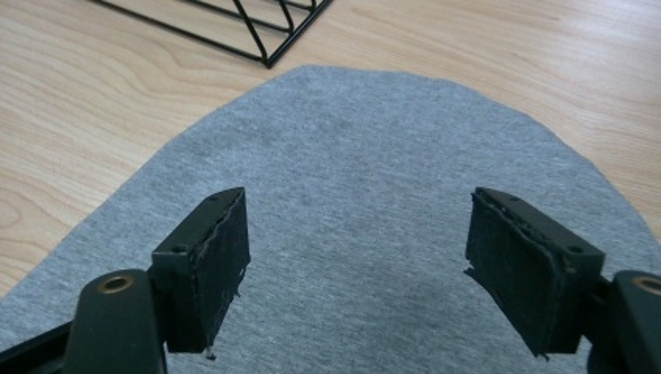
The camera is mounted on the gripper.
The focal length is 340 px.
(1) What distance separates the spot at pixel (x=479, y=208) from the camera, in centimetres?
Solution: 9.5 centimetres
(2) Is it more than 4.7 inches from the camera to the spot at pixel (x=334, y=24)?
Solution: yes
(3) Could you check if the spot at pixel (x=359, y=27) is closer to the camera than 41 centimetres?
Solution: yes
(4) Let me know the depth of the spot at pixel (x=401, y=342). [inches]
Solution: 5.0 inches
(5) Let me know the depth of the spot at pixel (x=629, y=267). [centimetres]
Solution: 14.6 centimetres
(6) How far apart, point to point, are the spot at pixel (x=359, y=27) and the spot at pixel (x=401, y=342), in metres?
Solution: 0.202 metres
